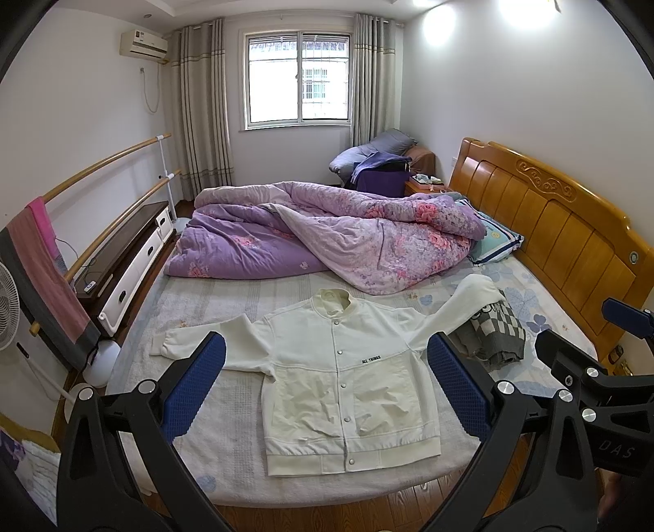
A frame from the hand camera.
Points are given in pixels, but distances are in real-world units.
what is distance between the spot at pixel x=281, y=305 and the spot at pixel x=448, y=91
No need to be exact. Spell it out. two hundred fifty-six centimetres
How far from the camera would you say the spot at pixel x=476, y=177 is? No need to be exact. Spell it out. one hundred sixty-four centimetres
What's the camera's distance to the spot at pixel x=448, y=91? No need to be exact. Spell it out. one hundred eighty-nine centimetres
